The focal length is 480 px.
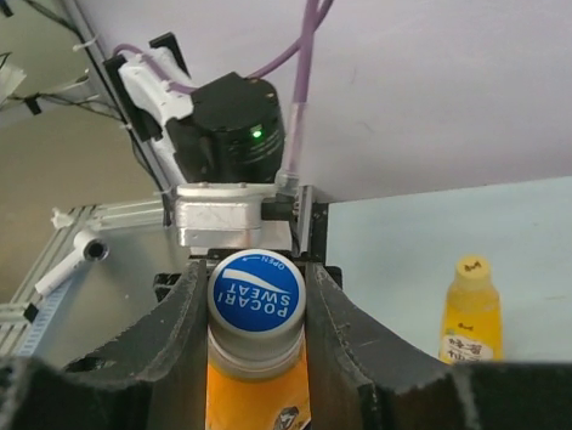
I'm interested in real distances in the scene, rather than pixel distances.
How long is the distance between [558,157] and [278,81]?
0.504m

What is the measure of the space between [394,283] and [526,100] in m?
0.370

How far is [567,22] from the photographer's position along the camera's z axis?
692 mm

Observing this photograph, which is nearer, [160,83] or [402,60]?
[160,83]

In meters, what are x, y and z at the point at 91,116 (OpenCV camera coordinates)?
(-0.405, -0.206, 0.969)

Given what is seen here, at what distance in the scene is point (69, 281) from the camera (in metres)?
0.906

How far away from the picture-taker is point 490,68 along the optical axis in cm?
75.1

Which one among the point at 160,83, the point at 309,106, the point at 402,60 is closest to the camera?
the point at 160,83

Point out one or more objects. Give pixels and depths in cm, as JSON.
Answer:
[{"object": "blue cap", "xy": [256, 293], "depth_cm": 12.5}, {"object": "yellow cap", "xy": [471, 269], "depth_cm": 44.4}, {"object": "yellow bottle", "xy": [470, 312], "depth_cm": 46.5}]

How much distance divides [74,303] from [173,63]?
544 millimetres

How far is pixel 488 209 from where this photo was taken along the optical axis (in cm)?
79.3

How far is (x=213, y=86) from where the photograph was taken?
12.57 inches

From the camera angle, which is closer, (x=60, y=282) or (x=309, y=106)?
(x=309, y=106)

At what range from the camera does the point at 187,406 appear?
76 millimetres

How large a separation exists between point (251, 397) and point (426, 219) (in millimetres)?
712

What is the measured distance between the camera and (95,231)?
1.013 meters

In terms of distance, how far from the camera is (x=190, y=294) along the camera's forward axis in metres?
0.110

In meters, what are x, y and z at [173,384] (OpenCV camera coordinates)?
(-0.016, 0.023, 0.064)
